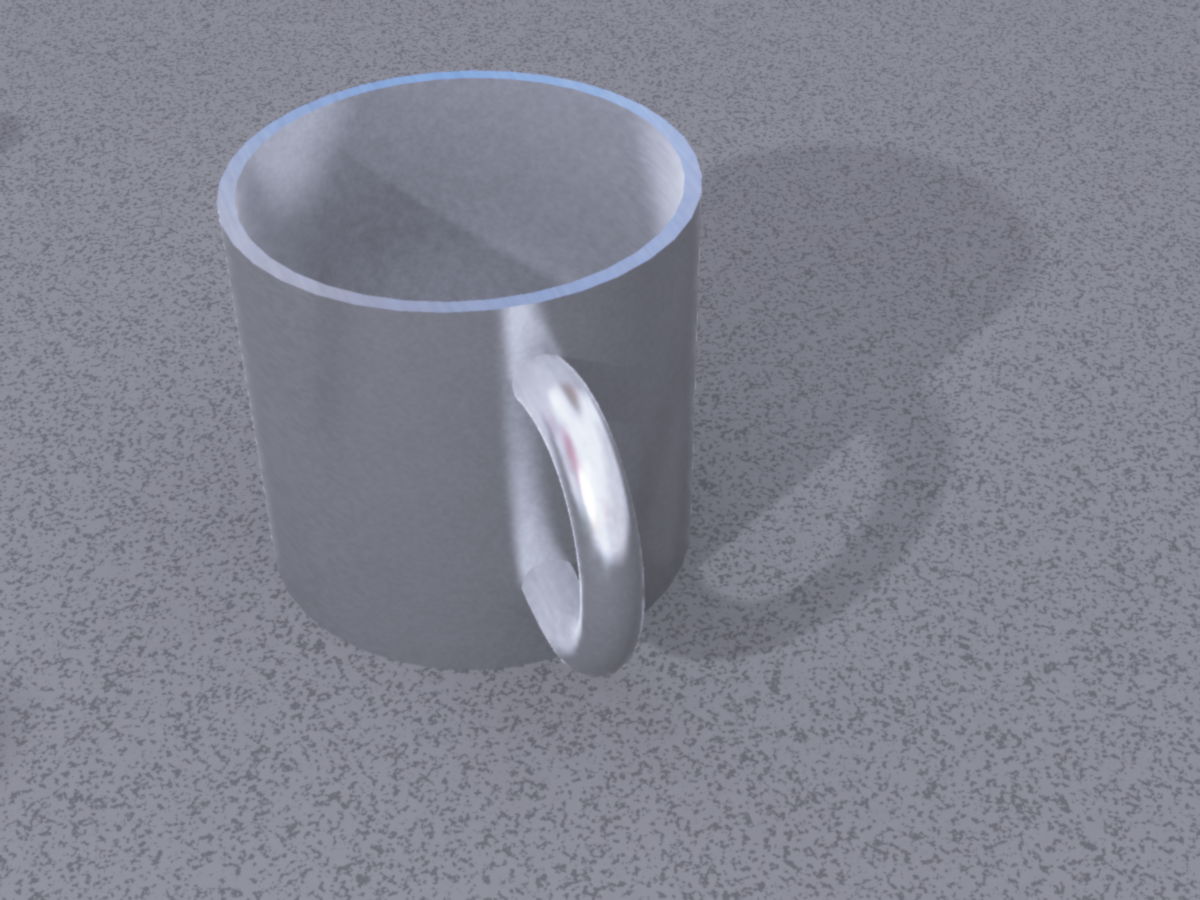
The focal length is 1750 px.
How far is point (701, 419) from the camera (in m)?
0.38
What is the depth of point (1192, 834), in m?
0.29
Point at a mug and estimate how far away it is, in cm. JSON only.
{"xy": [452, 392], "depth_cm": 28.1}
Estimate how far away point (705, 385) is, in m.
0.39
